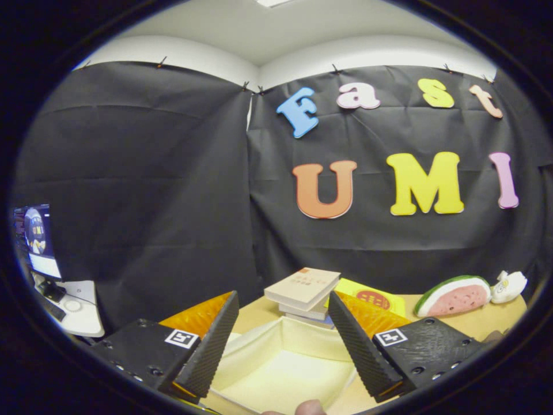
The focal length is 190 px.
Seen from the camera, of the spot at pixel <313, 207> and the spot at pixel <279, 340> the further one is the spot at pixel <313, 207>.
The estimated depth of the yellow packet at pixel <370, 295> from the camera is 18 in.
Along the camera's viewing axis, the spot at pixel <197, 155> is 34 in out.
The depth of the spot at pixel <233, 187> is 40 in.
